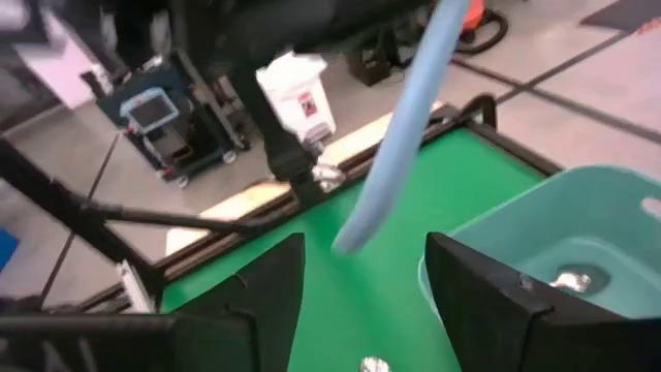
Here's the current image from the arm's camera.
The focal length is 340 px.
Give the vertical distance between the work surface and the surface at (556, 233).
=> 2.8 centimetres
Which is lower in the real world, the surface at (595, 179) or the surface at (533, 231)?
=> the surface at (533, 231)
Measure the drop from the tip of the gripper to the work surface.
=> 36.7 centimetres
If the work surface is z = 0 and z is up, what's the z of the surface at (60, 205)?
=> 24.2 centimetres
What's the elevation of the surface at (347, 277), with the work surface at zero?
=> 0.0 centimetres
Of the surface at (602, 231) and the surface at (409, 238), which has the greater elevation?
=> the surface at (602, 231)
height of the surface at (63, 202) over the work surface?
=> 24.4 centimetres
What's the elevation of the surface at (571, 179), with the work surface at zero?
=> 11.0 centimetres
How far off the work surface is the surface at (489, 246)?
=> 7.1 centimetres
